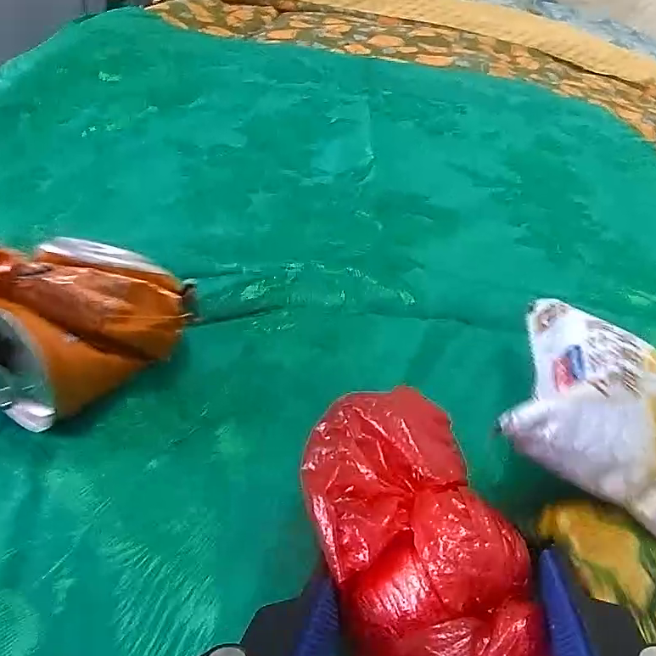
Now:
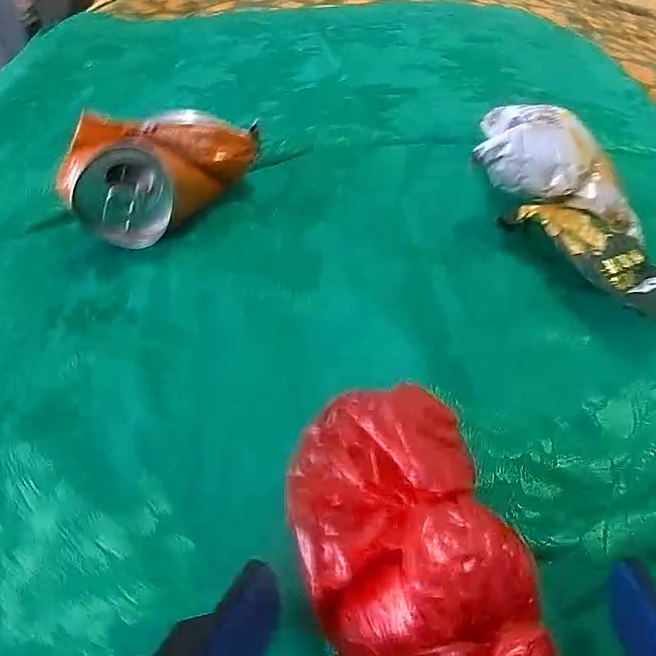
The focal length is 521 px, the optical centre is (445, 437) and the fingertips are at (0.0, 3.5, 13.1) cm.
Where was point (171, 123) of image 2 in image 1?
[81, 259]
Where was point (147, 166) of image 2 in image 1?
[18, 340]
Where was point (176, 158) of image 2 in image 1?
[61, 330]
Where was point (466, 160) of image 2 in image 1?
[492, 370]
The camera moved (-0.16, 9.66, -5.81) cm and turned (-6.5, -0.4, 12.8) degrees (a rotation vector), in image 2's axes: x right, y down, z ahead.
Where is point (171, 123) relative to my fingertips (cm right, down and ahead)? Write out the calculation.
Same point in image 1: (81, 259)
Lens distortion: too large to triangulate
Depth by eye: about 17.5 cm
Right of the camera: about -12.0 cm
Down from the camera: about -13.8 cm
From the fingertips = (right, down, depth) - fingertips = (-12.0, -13.8, 17.5) - (0.0, 3.5, 13.1) = (-12.0, -17.3, 4.4) cm
Between the fingers? no
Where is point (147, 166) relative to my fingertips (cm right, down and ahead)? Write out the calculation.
Same point in image 1: (18, 340)
Lens distortion: too large to triangulate
Depth by eye: about 16.3 cm
Right of the camera: about -12.0 cm
Down from the camera: about -10.9 cm
From the fingertips = (right, down, depth) - fingertips = (-12.0, -10.9, 16.3) - (0.0, 3.5, 13.1) = (-12.0, -14.4, 3.2) cm
Between the fingers? no
